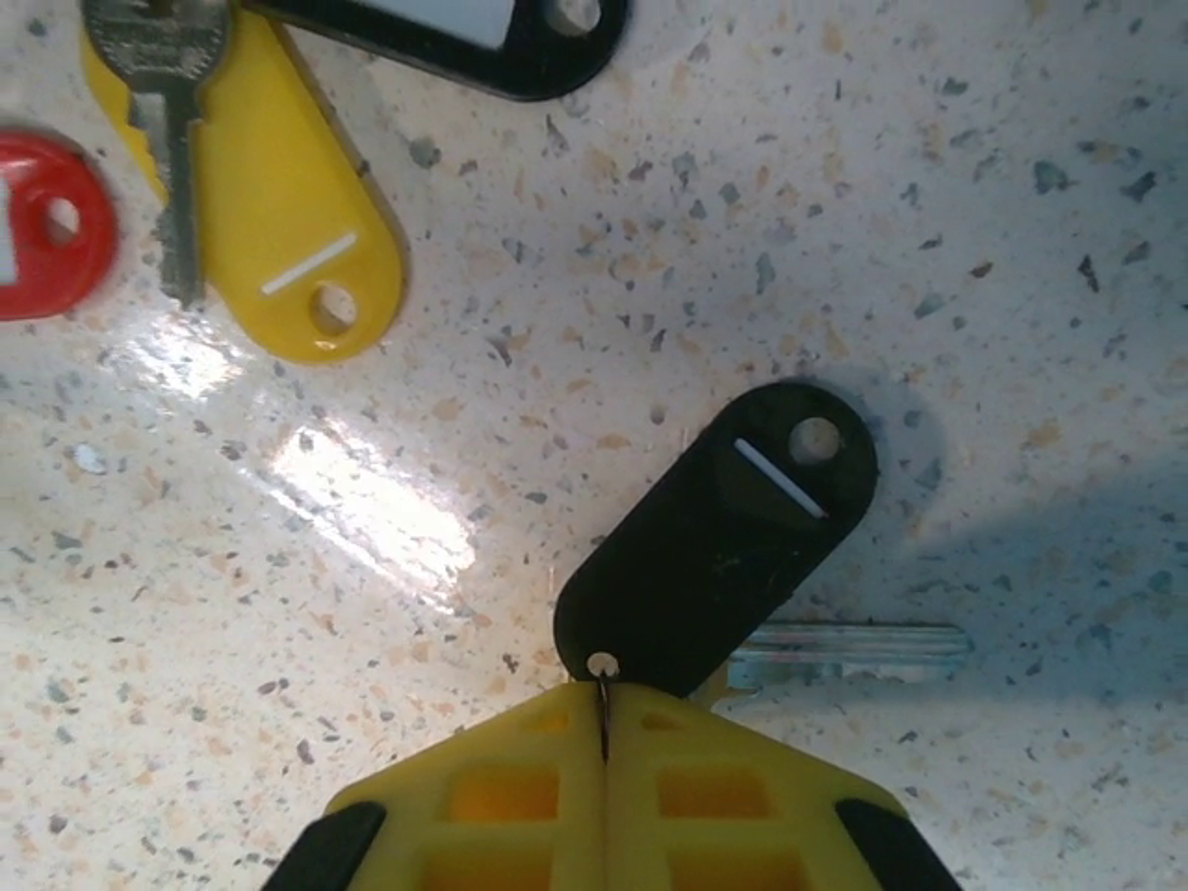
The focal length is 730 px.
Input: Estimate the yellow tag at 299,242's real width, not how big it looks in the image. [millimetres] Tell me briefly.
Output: Something like 20 mm.
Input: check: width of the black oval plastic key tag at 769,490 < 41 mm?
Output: yes
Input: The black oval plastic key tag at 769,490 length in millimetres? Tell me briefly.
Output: Best guess, 44 mm.
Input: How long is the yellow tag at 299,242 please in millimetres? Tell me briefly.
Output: About 34 mm.
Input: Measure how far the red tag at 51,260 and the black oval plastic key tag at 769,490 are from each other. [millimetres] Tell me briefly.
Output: Just about 92 mm.
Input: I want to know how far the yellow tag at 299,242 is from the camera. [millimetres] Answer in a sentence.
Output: The yellow tag at 299,242 sits about 86 mm away.
